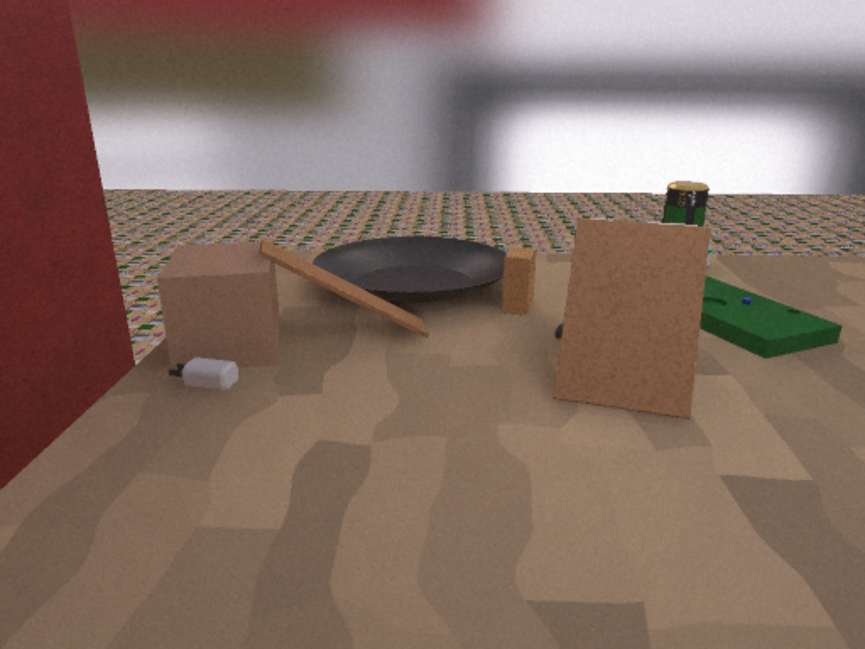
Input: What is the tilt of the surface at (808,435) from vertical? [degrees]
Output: approximately 90°
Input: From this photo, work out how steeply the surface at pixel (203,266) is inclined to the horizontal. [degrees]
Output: approximately 0°
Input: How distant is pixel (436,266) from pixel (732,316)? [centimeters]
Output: approximately 41.4 centimetres
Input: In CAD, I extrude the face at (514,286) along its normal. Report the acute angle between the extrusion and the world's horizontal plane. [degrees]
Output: approximately 0°
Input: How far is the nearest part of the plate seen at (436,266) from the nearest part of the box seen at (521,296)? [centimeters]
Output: approximately 0.7 centimetres
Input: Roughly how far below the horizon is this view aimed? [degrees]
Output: approximately 22°
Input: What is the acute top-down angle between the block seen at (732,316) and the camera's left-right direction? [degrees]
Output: approximately 67°
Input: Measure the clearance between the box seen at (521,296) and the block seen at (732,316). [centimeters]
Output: approximately 13.5 centimetres
